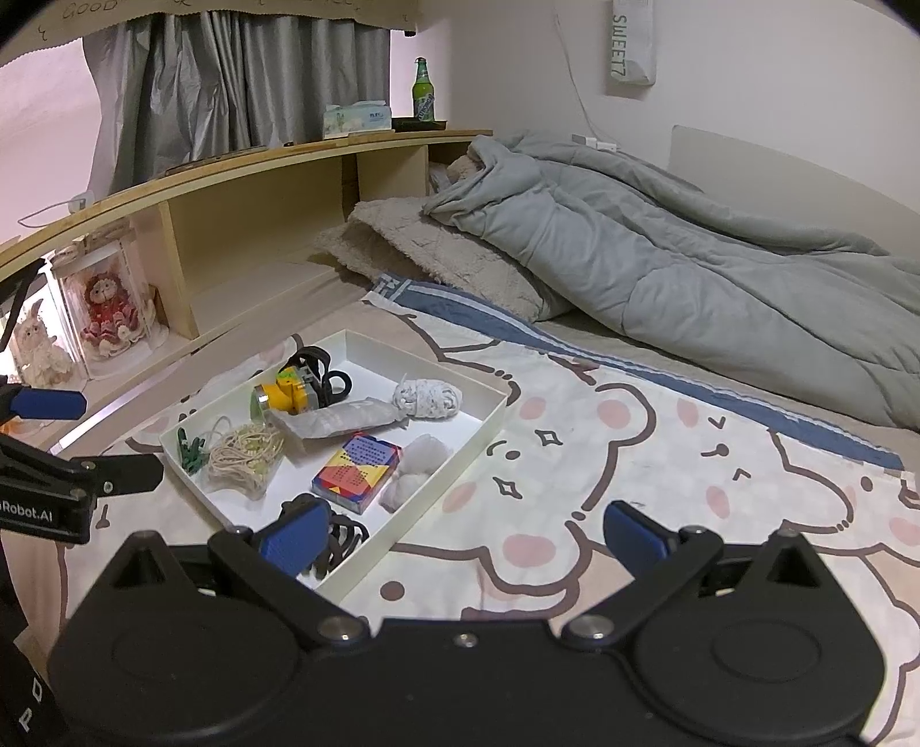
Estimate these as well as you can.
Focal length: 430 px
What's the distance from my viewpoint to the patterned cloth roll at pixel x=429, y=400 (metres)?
0.509 metres.

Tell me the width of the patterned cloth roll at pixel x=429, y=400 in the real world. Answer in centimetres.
4.9 centimetres.

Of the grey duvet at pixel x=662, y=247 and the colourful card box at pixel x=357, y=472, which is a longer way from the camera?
The grey duvet.

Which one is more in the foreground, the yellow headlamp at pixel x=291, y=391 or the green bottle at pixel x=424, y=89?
The yellow headlamp.

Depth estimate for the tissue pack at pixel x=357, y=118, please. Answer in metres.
0.873 metres.

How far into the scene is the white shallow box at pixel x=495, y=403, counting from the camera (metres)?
0.511 metres.

